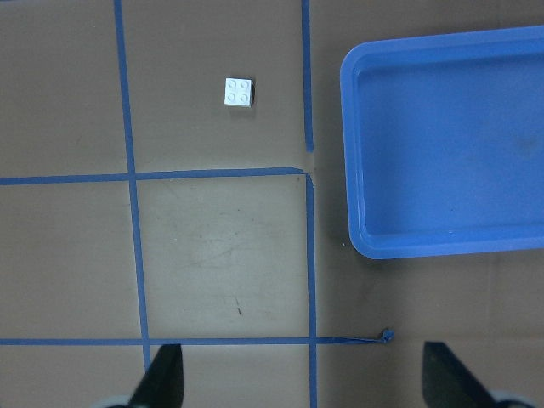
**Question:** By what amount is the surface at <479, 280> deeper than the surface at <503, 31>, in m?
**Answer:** 0.084

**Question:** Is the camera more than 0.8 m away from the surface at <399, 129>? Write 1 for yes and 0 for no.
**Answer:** 0

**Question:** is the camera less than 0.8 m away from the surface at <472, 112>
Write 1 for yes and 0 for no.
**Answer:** 1

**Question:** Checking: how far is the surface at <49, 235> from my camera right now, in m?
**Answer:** 0.557

